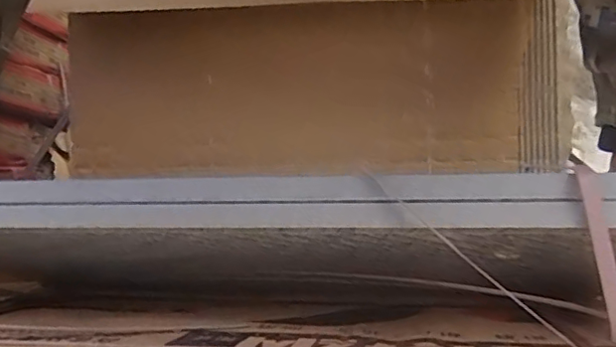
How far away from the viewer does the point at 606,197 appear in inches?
12.36

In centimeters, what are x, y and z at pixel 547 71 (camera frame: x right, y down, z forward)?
(25.3, -10.8, 57.8)

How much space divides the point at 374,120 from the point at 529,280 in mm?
271

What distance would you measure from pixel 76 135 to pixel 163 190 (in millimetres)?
366

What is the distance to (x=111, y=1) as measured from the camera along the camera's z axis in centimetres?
57.2

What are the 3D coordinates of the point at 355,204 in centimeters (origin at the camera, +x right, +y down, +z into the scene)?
(2.9, 1.9, 34.3)

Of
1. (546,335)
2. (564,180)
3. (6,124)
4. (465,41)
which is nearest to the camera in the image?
(564,180)

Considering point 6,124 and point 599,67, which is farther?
point 6,124

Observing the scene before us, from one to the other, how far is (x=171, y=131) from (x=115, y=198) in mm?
296

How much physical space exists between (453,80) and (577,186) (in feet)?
1.02

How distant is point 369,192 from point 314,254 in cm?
8.8

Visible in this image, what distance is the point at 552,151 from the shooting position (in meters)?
0.58

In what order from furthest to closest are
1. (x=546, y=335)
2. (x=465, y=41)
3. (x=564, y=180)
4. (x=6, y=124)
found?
(x=6, y=124), (x=465, y=41), (x=546, y=335), (x=564, y=180)

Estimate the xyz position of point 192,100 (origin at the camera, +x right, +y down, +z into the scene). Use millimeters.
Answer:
(-139, -88, 667)

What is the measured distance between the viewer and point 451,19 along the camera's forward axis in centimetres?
61.2

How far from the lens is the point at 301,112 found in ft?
2.08

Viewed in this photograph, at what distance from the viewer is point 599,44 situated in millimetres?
391

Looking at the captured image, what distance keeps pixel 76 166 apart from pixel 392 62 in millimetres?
400

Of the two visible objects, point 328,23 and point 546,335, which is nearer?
point 546,335

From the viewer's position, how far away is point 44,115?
3.668ft

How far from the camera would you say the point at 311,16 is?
0.64m

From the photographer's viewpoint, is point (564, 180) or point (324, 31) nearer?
point (564, 180)

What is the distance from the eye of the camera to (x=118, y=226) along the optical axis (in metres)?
0.37
